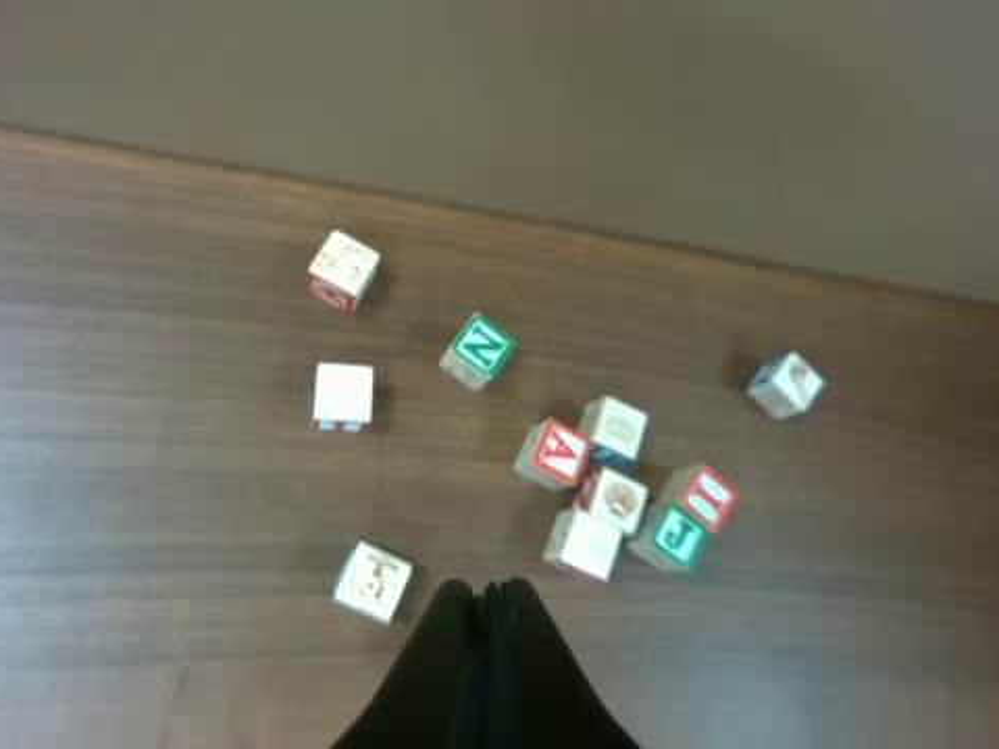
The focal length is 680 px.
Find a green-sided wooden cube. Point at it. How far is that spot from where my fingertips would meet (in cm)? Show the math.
Where the fingertips would meet: at (484, 615), depth ≈ 9.5 cm
Green-sided wooden cube: at (477, 354), depth ≈ 39.3 cm
Forward = object depth - fingertip depth = 39.3 - 9.5 = 29.8 cm
Right of the fingertips ≈ -0.7 cm
Down from the fingertips ≈ -4.6 cm
Total distance = √(forward² + right² + down²) = √(29.8² + (-0.7)² + (-4.6)²) = 30.2 cm
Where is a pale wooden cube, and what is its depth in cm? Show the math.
Position in the image: (375, 573)
Edges: (358, 613), (385, 552)
Apparent span = √((385 - 358)² + (613 - 552)²) = 67 px
Actual span ≈ 3.2 cm
Distance = focal length × actual span / apparent span = 680 × 3.2 / 67 = 32.5 cm
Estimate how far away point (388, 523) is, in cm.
38.2
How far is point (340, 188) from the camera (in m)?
0.432
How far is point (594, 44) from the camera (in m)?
0.315
